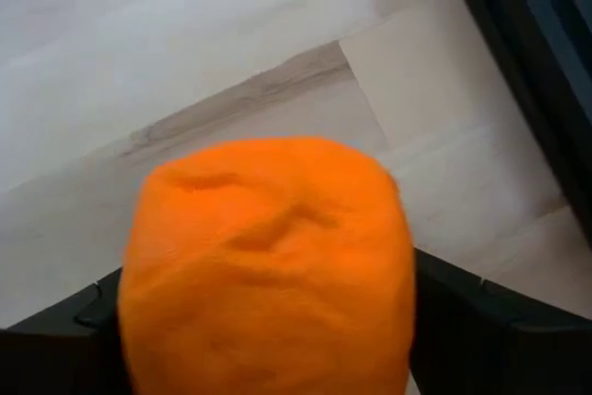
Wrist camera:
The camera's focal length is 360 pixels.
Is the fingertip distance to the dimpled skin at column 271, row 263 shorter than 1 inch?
No.
